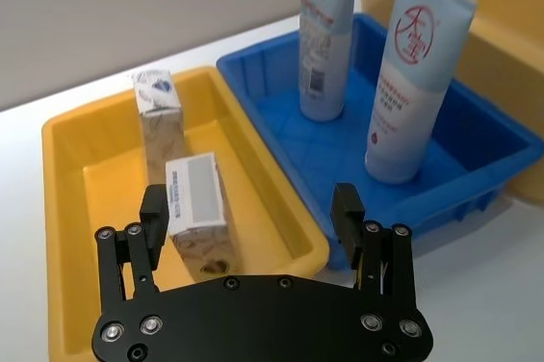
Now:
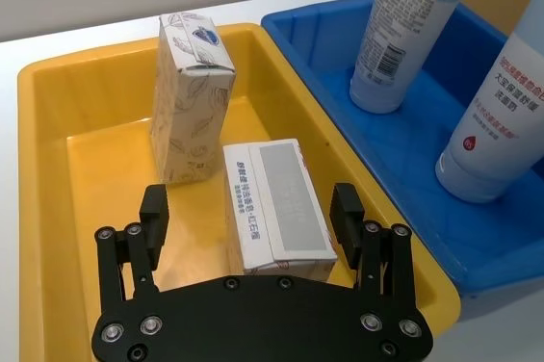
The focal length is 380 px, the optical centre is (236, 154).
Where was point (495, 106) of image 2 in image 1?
[381, 108]
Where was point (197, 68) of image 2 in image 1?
[153, 111]
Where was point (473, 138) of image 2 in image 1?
[375, 134]
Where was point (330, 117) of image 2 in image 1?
[260, 132]
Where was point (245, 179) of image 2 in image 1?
[175, 182]
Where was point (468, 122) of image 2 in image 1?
[372, 122]
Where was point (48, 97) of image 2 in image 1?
[64, 141]
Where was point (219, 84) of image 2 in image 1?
[171, 119]
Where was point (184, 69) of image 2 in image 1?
[144, 113]
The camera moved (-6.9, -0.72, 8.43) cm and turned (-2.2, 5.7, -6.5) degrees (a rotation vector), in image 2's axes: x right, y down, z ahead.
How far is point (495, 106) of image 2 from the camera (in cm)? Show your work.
Same point in image 1: (381, 108)
Lens distortion: small
Without the rotation = (381, 108) rotated by (2.2, -5.7, 6.5) degrees = (345, 109)
Parallax in x = 345 - 495 = -150 px
Pixels from centre = 345 - 236 = 109 px
Depth = (focal length * move right - pixels from centre * move ahead) / parallax = (380 * (-6.9) - 109 * 8.43) / (-150) = (-2622 - 918.87) / (-150) = -3540.87 / (-150) = 23.6 cm
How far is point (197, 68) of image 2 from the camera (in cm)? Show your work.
Same point in image 1: (153, 111)
Lens distortion: small
Without the rotation = (153, 111) rotated by (2.2, -5.7, 6.5) degrees = (118, 83)
Parallax in x = 118 - 197 = -79 px
Pixels from centre = 118 - 236 = -118 px
Depth = (focal length * move right - pixels from centre * move ahead) / parallax = (380 * (-6.9) - (-118) * 8.43) / (-79) = (-2622 - (-994.74)) / (-79) = -1627.26 / (-79) = 20.6 cm
